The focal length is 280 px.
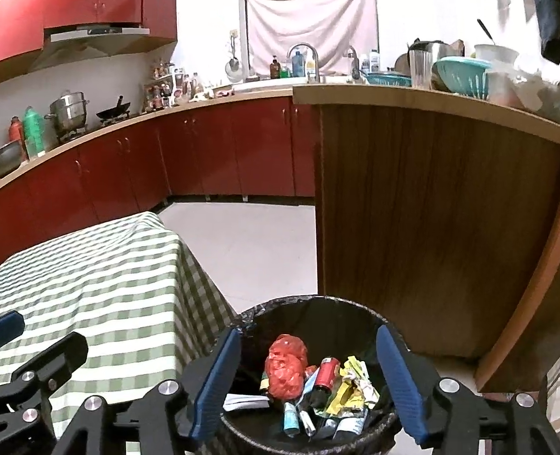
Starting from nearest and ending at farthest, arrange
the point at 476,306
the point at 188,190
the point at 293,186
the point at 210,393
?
the point at 210,393 < the point at 476,306 < the point at 293,186 < the point at 188,190

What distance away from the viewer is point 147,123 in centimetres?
176.5

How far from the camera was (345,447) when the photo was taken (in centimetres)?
16.4

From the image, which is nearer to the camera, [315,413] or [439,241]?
[315,413]

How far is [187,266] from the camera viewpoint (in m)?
0.406

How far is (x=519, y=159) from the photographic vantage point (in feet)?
1.233

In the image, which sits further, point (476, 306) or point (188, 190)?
point (188, 190)

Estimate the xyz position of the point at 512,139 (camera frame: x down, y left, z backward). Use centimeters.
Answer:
(-18.7, -42.5, -36.6)

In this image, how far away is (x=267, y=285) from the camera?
1.202 metres

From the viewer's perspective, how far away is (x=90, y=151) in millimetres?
1340

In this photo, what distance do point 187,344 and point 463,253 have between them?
1.863 feet

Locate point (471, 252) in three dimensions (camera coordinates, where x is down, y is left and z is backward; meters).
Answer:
(0.043, -0.420, -0.505)

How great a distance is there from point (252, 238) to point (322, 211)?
99.9 centimetres

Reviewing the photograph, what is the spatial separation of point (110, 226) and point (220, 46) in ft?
6.803

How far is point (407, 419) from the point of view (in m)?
0.064

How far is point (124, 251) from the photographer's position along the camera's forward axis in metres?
0.376

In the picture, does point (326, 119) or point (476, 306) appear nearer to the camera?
point (326, 119)

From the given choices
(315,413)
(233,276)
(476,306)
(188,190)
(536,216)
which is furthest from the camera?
(188,190)

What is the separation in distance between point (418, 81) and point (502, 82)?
1.299 ft

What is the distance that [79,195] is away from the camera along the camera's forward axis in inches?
51.10

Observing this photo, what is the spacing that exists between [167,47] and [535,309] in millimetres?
2956

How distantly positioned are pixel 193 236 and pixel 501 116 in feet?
5.267

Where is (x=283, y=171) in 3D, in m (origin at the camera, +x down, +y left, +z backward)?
(-0.360, -0.016, -1.765)
